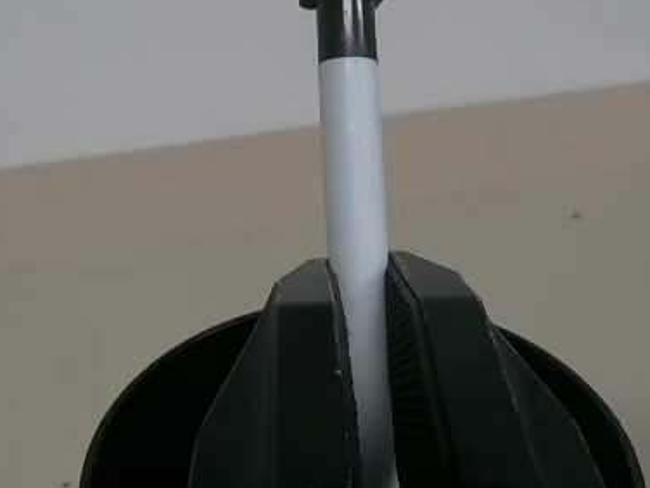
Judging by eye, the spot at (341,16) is 0.10 meters from the camera.
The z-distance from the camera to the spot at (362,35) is 0.10 meters.
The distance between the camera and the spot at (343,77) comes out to 0.10 meters.
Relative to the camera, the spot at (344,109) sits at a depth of 0.10 meters.
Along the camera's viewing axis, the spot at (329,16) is 0.10 meters out.
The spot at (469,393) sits 0.06 meters from the camera.
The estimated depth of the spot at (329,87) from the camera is 0.10 meters.
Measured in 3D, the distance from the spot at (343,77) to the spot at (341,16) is 0.01 meters.
